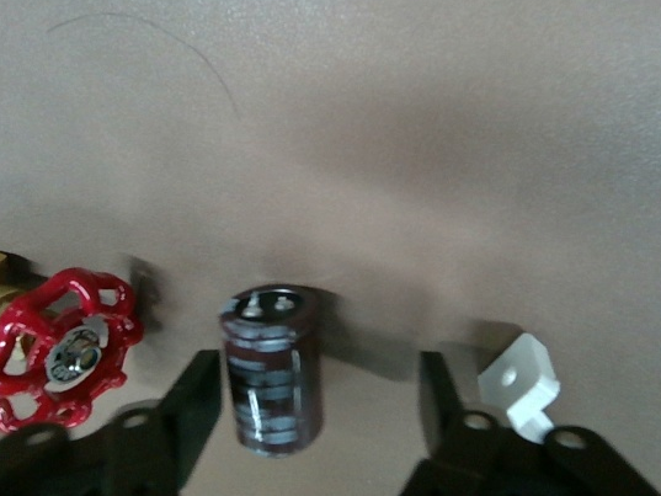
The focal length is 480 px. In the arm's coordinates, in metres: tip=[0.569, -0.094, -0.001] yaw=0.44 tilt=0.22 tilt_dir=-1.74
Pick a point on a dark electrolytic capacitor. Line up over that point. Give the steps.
Dark electrolytic capacitor: at (268, 323)
Where the gripper would land: (318, 388)
Error right in the image ≈ -0.009 m
Error up in the image ≈ 0.037 m
Image right, in the arm's axes = (cos(yaw), sin(yaw)) = (cos(0.44), sin(0.44)) = (0.905, 0.426)
Image up, in the arm's axes = (-sin(yaw), cos(yaw)) = (-0.426, 0.905)
Move = error right · image right + error up · image up = -0.009 · (0.905, 0.426) + 0.037 · (-0.426, 0.905) = (-0.024, 0.030) m
New position = tip + move = (0.569, -0.094) + (-0.024, 0.030) = (0.545, -0.064) m
Distance to move = √((-0.024)² + 0.030²) = 0.038 m
Already lined up (within 0.02 m)? 0.038 ≥ 0.02, so no
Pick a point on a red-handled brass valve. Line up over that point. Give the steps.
Red-handled brass valve: at (69, 351)
Where the gripper would land: (318, 388)
Error right in the image ≈ -0.071 m
Error up in the image ≈ 0.026 m
Image right, in the arm's axes = (cos(yaw), sin(yaw)) = (cos(0.44), sin(0.44)) = (0.905, 0.426)
Image up, in the arm's axes = (-sin(yaw), cos(yaw)) = (-0.426, 0.905)
Move = error right · image right + error up · image up = -0.071 · (0.905, 0.426) + 0.026 · (-0.426, 0.905) = (-0.075, -0.007) m
New position = tip + move = (0.569, -0.094) + (-0.075, -0.007) = (0.494, -0.101) m
Distance to move = √((-0.075)² + (-0.007)²) = 0.075 m
Already lined up (within 0.02 m)? 0.075 ≥ 0.02, so no
